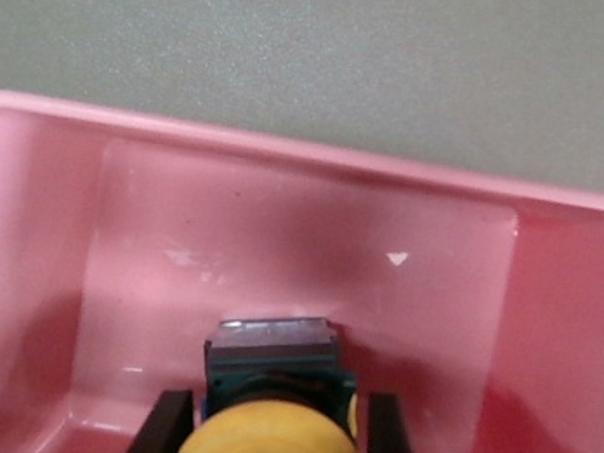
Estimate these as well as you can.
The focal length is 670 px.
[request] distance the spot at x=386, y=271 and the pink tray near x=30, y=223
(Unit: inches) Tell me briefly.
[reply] Approximately 4.0 inches.
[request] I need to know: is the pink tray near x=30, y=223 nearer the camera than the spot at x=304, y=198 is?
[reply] Yes.
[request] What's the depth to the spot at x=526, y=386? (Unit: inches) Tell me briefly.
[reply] I'd say 7.4 inches.
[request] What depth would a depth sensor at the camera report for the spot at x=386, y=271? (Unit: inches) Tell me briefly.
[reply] It's 8.1 inches away.
